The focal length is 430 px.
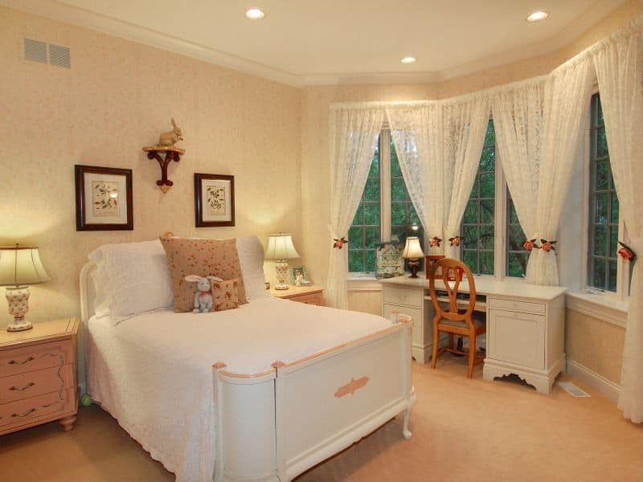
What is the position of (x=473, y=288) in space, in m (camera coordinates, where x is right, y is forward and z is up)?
(1.20, 3.41, -0.38)

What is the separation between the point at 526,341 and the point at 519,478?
53.5 inches

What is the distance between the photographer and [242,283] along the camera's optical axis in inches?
124

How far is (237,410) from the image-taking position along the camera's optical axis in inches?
69.4

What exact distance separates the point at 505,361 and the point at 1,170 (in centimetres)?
387

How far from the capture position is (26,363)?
99.5 inches

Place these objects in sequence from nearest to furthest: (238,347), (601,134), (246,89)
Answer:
(238,347), (601,134), (246,89)

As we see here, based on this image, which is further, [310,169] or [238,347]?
[310,169]

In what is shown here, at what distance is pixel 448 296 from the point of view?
3791 mm

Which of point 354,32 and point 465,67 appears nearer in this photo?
point 354,32

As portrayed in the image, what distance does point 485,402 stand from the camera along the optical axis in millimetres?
3104

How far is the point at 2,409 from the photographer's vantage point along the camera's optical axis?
2445 mm

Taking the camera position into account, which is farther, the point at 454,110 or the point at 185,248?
the point at 454,110

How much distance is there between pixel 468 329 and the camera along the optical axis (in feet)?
11.5

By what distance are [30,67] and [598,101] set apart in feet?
13.8

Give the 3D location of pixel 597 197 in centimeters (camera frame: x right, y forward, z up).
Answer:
(222, 347, 35)

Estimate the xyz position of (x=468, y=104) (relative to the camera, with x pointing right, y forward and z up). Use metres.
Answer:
(1.43, 4.20, 1.34)

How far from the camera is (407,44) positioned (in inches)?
146

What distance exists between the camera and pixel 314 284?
15.0 feet

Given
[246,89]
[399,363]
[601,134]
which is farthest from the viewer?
[246,89]

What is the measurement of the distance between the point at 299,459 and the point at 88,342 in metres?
1.92

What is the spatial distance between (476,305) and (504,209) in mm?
1124

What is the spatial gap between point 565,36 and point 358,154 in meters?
2.02
